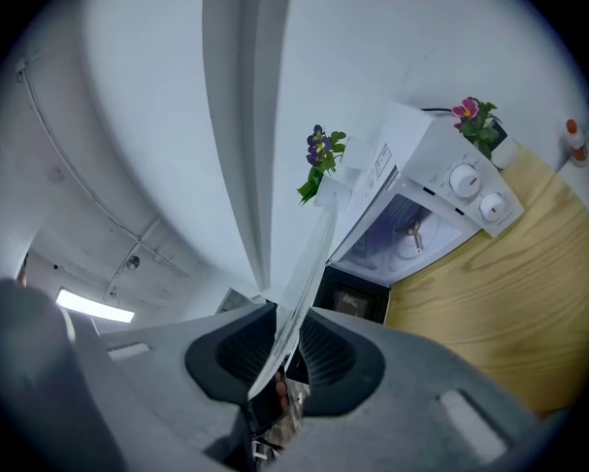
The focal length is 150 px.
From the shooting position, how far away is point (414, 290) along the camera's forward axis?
0.331m

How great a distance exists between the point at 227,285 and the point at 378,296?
10.369 feet

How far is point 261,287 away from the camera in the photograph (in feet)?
8.266

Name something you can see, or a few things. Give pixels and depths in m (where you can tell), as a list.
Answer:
- plate [310,252]
- microwave [418,197]: 0.197 m

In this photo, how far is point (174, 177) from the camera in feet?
2.315

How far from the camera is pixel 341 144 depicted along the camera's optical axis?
0.967 ft

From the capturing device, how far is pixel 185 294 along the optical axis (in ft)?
8.665

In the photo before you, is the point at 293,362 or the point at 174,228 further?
the point at 174,228

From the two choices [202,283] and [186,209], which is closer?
[186,209]

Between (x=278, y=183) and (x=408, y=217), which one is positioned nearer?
(x=408, y=217)

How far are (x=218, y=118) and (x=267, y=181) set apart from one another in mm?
363

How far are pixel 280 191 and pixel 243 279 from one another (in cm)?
209.0

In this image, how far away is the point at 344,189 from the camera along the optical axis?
0.419 metres

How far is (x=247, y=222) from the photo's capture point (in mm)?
984

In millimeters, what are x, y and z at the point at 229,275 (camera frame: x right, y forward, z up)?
(-1291, 2724, -785)

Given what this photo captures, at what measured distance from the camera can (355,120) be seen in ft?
1.209

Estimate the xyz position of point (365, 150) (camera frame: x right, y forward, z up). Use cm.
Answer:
(15.9, 28.3, 19.1)

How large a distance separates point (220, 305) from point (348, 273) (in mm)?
3137
